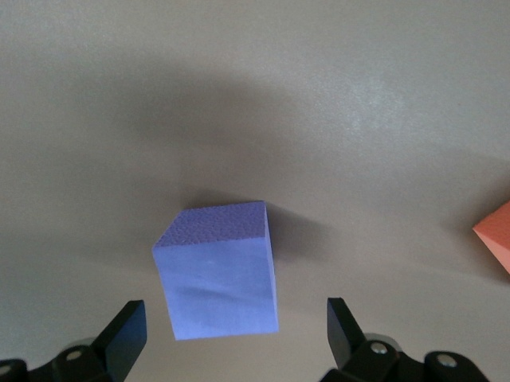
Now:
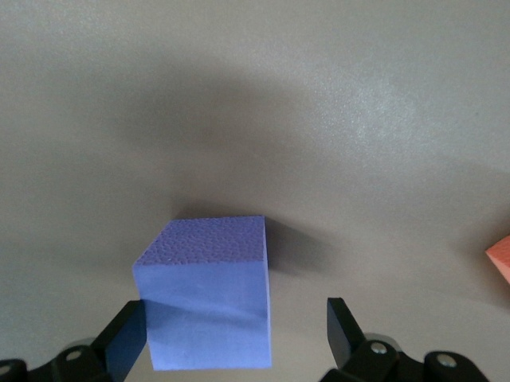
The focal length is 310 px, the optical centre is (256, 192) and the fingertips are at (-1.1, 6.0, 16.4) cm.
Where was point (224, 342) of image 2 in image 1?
[235, 312]
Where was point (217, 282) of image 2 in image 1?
[228, 259]
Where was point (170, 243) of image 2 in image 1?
[182, 229]
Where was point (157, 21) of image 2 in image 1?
[169, 32]
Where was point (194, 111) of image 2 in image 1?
[205, 111]
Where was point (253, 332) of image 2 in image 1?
[261, 301]
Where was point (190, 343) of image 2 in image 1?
[206, 314]
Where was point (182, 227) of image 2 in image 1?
[192, 215]
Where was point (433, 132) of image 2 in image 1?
[421, 122]
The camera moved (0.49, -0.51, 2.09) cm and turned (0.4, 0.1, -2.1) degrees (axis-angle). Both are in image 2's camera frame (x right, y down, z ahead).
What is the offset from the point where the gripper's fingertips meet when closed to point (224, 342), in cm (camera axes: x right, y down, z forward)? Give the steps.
Match in image 1: (235, 312)
Lens distortion: small
Without the rotation = (235, 312) rotated by (-0.4, -0.1, 2.1) degrees = (230, 314)
Shift in y = 314 − 342 = -28 px
Pixels from centre = 314 − 192 = 122 px
Depth = (focal length × move down − pixels from centre × move ahead) / shift = (310 × (-0.51) − 122 × 2.09) / (-28) = (-158.1 − 254.98) / (-28) = -413.08 / (-28) = 14.8 cm
Right of the camera ≈ -1.6 cm
Down from the camera ≈ 7.3 cm
From the fingertips = (right, down, depth) − fingertips = (-1.6, 7.3, 14.8) − (-1.1, 6.0, 16.4) = (-0.5, 1.3, -1.6) cm
Would closing now pinch that exact spot? maybe
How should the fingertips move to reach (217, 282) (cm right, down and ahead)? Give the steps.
Match in image 1: (228, 259)
Lens distortion: small
Without the rotation = (228, 259) rotated by (-0.4, -0.1, 2.1) degrees = (225, 260)
Shift in y = 260 − 282 = -22 px
Pixels from centre = 260 − 192 = 68 px
Depth = (focal length × move down − pixels from centre × move ahead) / shift = (310 × (-0.51) − 68 × 2.09) / (-22) = (-158.1 − 142.12) / (-22) = -300.22 / (-22) = 13.6 cm
Right of the camera = (x − centre x) × depth / focal length = (217 − 256) × 13.6 / 310 = -1.7 cm
Down from the camera = (y − centre y) × depth / focal length = (282 − 192) × 13.6 / 310 = 3.9 cm
From the fingertips = (right, down, depth) − fingertips = (-1.7, 3.9, 13.6) − (-1.1, 6.0, 16.4) = (-0.6, -2.1, -2.8) cm
Would closing now pinch that exact spot? no
